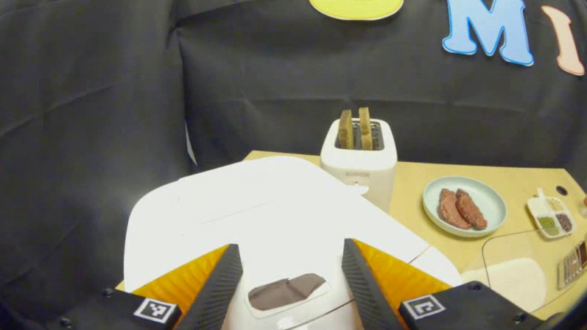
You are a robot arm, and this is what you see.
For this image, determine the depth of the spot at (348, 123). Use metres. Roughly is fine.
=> 0.46
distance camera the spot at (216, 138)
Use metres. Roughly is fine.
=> 0.92
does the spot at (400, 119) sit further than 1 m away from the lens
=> No.
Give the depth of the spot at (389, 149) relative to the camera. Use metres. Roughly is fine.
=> 0.38
